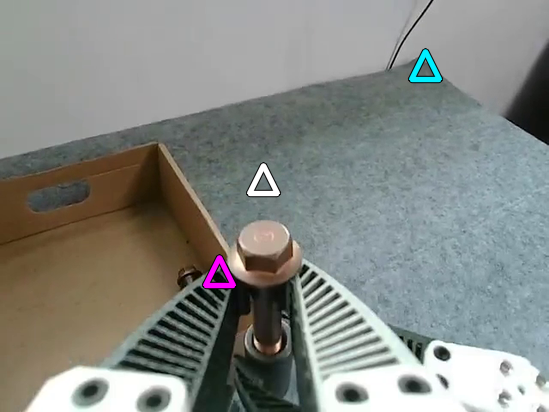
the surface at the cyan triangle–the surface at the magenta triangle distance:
0.707 m.
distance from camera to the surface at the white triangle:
0.420 m.
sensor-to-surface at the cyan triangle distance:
0.701 m.
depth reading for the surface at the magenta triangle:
0.116 m.
